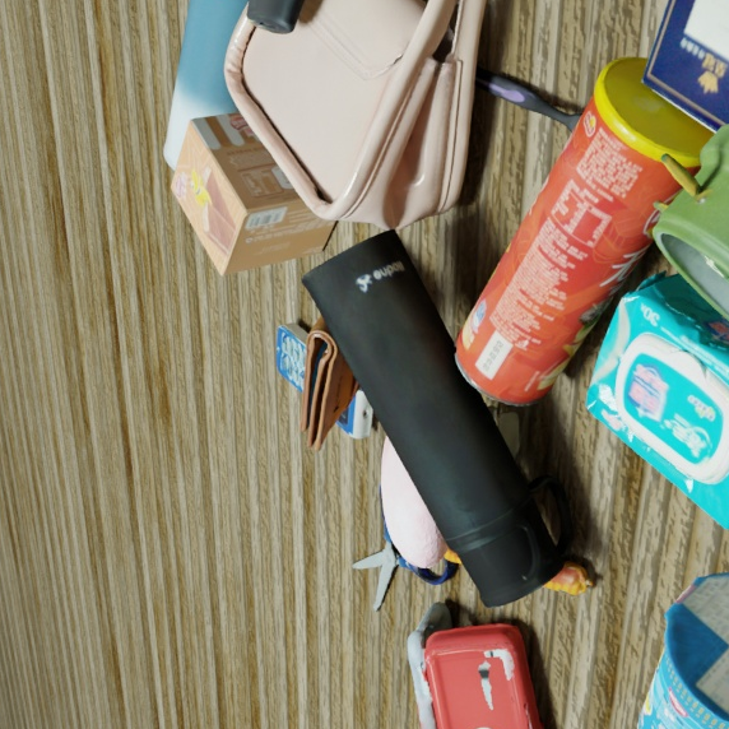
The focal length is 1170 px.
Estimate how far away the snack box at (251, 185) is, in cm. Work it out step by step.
Edge pixels: (191, 120), (309, 255)
Physical span parallel to the image plane ≈ 13.8 cm
Apparent span = √((309 − 191)² + (255 − 120)²) = 179 px
Depth = focal length × physical span / apparent span = 1170 × 13.8 / 179 = 90.2 cm
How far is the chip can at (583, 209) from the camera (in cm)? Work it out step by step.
Edge pixels: (642, 58), (498, 401)
Physical span parallel to the image plane ≈ 20.9 cm
Apparent span = √((642 − 498)² + (401 − 58)²) = 372 px
Depth = focal length × physical span / apparent span = 1170 × 20.9 / 372 = 65.7 cm
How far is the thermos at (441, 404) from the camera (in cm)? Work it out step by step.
Edge pixels: (343, 251), (534, 590)
Physical span parallel to the image plane ≈ 25.2 cm
Apparent span = √((534 − 343)² + (590 − 251)²) = 389 px
Depth = focal length × physical span / apparent span = 1170 × 25.2 / 389 = 75.8 cm
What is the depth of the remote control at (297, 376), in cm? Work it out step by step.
Edge pixels: (298, 321), (350, 437)
Physical span parallel to the image plane ≈ 10.5 cm
Apparent span = √((350 − 298)² + (437 − 321)²) = 127 px
Depth = focal length × physical span / apparent span = 1170 × 10.5 / 127 = 96.7 cm
